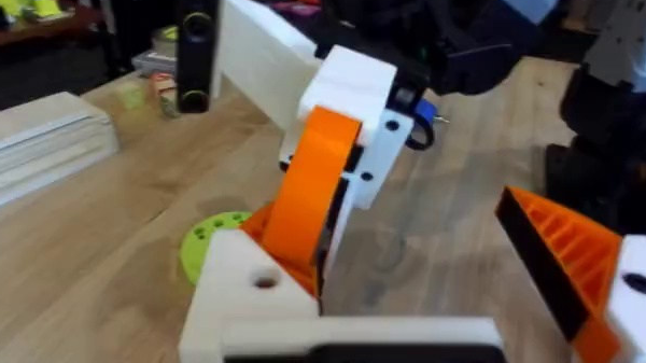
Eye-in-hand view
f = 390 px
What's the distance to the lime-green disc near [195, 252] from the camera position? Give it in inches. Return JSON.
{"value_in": 13.8}

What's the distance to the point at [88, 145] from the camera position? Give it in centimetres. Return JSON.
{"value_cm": 48.6}

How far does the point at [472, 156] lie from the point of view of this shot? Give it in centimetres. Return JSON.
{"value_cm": 52.9}

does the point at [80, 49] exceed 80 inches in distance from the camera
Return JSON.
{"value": true}

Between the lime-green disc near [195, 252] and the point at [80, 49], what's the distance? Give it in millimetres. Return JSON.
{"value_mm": 3587}

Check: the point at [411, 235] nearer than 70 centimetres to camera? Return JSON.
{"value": true}

